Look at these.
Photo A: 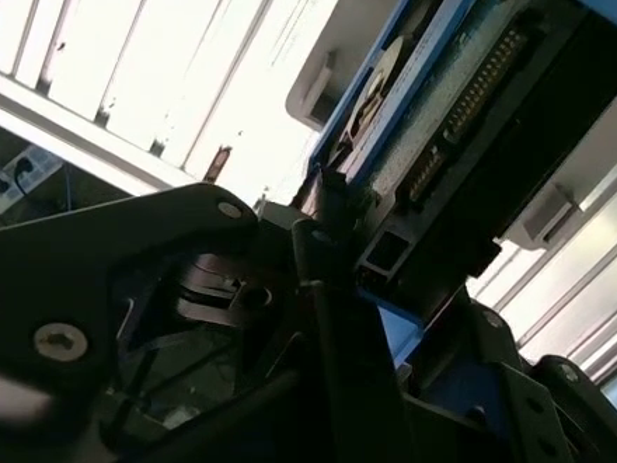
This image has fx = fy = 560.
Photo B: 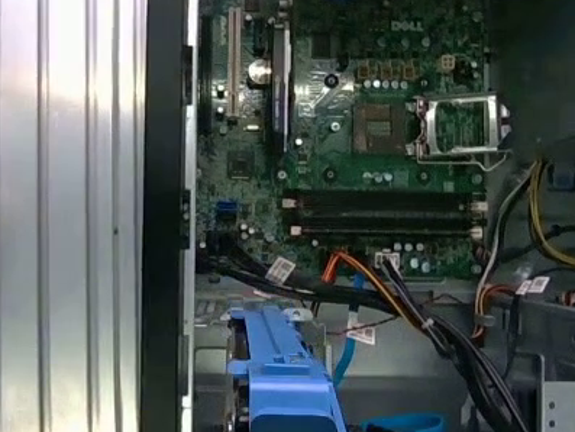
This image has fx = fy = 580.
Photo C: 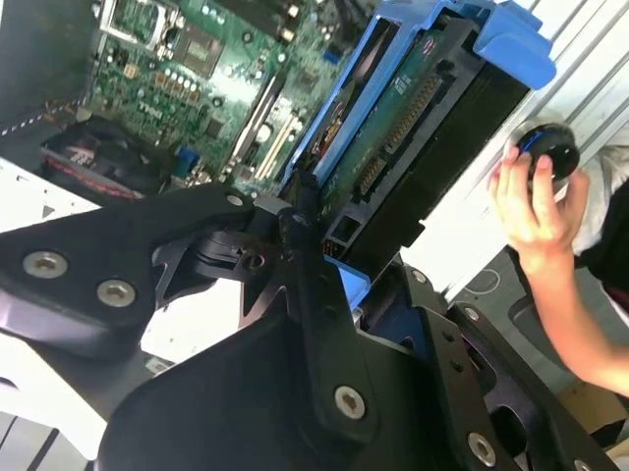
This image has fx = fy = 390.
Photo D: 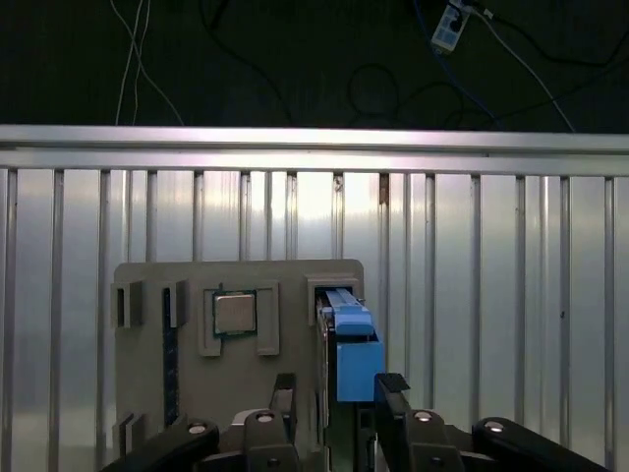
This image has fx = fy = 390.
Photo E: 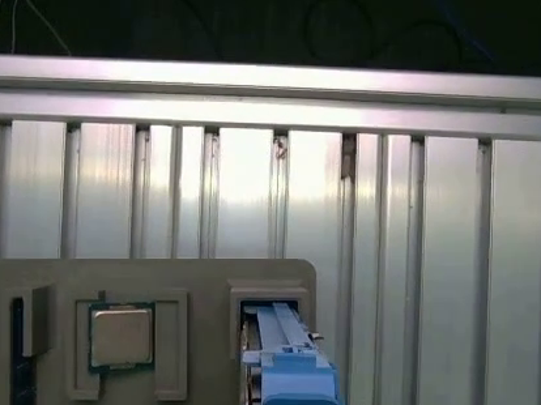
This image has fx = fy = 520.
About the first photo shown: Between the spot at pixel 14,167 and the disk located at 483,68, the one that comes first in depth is the disk located at 483,68.
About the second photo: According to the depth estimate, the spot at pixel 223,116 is 0.451 meters from the camera.
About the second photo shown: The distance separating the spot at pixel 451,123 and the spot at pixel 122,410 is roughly 0.351 meters.
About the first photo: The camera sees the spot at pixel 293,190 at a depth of 0.398 meters.
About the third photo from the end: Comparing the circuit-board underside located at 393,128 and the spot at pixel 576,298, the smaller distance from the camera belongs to the circuit-board underside located at 393,128.
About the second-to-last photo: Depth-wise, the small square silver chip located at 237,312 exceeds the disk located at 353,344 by 0.138 meters.
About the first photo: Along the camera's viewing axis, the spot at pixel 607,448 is 0.098 meters out.
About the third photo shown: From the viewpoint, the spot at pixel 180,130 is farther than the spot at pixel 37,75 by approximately 0.112 meters.
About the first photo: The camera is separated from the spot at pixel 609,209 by 0.384 meters.
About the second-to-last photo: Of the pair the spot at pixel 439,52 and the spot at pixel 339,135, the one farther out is the spot at pixel 439,52.
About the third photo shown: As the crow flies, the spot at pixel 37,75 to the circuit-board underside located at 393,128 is 0.356 meters.
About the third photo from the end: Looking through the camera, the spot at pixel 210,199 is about 0.103 meters away.
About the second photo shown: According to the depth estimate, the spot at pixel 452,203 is 0.466 meters from the camera.
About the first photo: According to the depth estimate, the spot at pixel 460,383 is 0.108 meters from the camera.
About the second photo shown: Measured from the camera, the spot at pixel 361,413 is 0.463 meters away.
